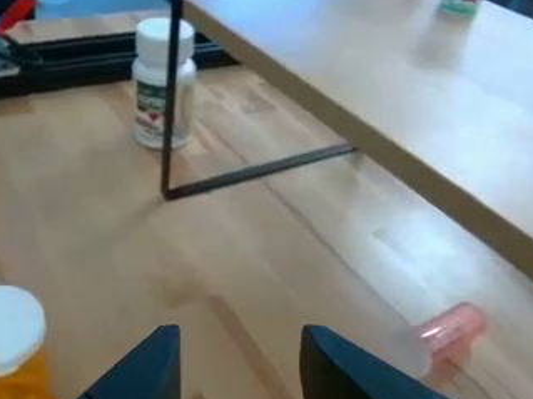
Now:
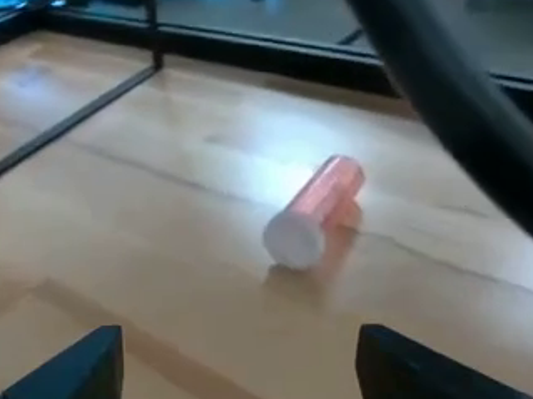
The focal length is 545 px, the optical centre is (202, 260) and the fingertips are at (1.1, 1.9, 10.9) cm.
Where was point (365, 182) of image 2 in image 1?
[483, 334]
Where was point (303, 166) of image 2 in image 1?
[440, 292]
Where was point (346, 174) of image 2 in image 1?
[471, 322]
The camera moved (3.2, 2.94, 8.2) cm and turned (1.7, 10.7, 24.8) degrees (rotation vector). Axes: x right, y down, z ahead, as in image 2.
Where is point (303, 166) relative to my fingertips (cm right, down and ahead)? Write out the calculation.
Match in image 1: (440, 292)
Lens distortion: small
With the camera's turn undone = (440, 292) rotated by (-1.7, -10.7, -24.8) degrees = (325, 230)
Parallax in y = 230 - 166 = 64 px
Pixels from centre = 230 - 260 = -30 px
Depth = (focal length · move down - pixels from centre · move ahead) / parallax = (545 · 2.94 - (-30) · 8.2) / 64 = (1602.3 - (-246)) / 64 = 1848.3 / 64 = 28.9 cm
Right of the camera = (x - centre x) · depth / focal length = (303 - 202) · 28.9 / 545 = 5.4 cm
Down from the camera = (y - centre y) · depth / focal length = (166 - 260) · 28.9 / 545 = -5.0 cm
Offset = (right, down, depth) - fingertips = (5.4, -5.0, 28.9) - (1.1, 1.9, 10.9) = (4.3, -6.9, 18.0) cm
Would closing now pinch that exact spot? no
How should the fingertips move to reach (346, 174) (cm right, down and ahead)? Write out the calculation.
Match in image 1: (471, 322)
Lens distortion: small
With the camera's turn undone = (471, 322) rotated by (-1.7, -10.7, -24.8) degrees = (361, 243)
Parallax in y = 243 - 174 = 69 px
Pixels from centre = 243 - 260 = -17 px
Depth = (focal length · move down - pixels from centre · move ahead) / parallax = (545 · 2.94 - (-17) · 8.2) / 69 = (1602.3 - (-139.4)) / 69 = 1741.7 / 69 = 25.2 cm
Right of the camera = (x - centre x) · depth / focal length = (346 - 202) · 25.2 / 545 = 6.7 cm
Down from the camera = (y - centre y) · depth / focal length = (174 - 260) · 25.2 / 545 = -4.0 cm
Offset = (right, down, depth) - fingertips = (6.7, -4.0, 25.2) - (1.1, 1.9, 10.9) = (5.6, -5.9, 14.3) cm
Would closing now pinch that exact spot? no
